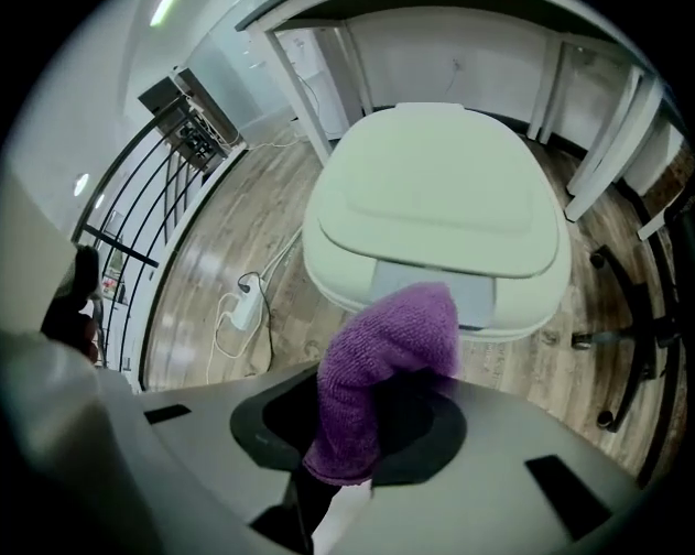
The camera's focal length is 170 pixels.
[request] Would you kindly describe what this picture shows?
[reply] The picture shows a gripper holding a purple cloth in front of a pale, rounded, toilet-like object on a wood-look floor, with a black railing to the left and white furniture legs in the background.
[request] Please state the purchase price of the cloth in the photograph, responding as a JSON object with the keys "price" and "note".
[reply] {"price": null, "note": "The purchase price cannot be determined from the photograph."}
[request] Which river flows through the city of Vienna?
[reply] The Danube.
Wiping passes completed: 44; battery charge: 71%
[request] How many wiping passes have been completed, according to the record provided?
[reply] According to the record, 44 wiping passes have been completed.
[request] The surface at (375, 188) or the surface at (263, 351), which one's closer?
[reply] surface at (375, 188)
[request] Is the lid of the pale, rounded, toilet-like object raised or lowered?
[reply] The lid is lowered.
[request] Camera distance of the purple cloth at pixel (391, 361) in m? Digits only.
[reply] 0.075
